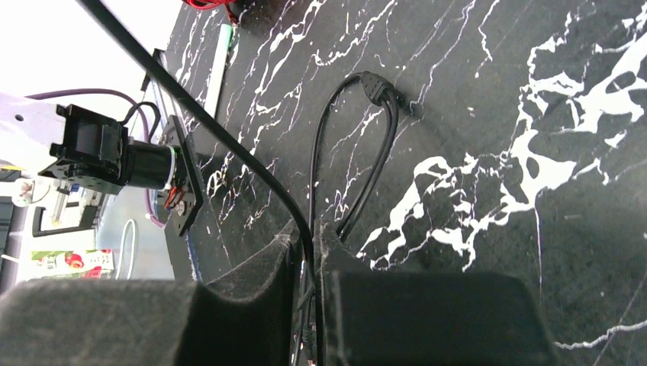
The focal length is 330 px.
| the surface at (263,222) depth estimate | 12in |
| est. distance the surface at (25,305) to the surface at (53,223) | 61in |
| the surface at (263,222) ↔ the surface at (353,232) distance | 4in |
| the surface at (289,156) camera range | 11in |
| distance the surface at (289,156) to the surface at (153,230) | 14in |
